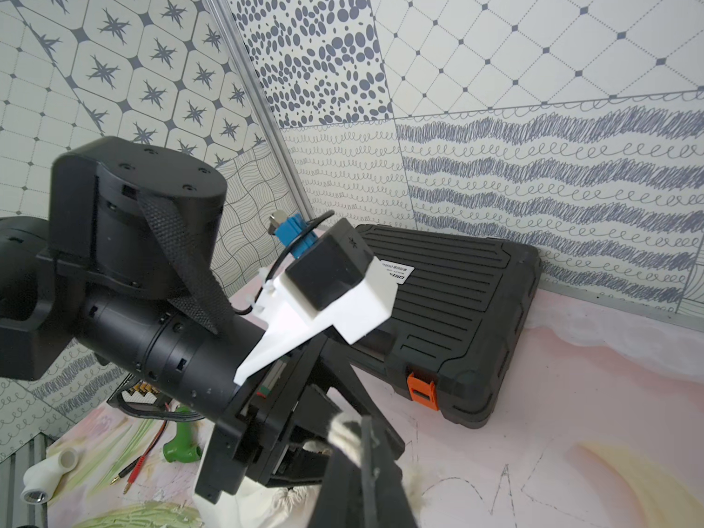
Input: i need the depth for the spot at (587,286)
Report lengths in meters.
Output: 0.491 m
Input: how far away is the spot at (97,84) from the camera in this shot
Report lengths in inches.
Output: 22.7 in
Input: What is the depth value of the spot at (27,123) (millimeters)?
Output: 528 mm
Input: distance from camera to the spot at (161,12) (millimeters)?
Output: 618 mm
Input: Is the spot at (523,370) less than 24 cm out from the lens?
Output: no
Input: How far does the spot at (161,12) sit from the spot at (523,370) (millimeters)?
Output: 876 mm
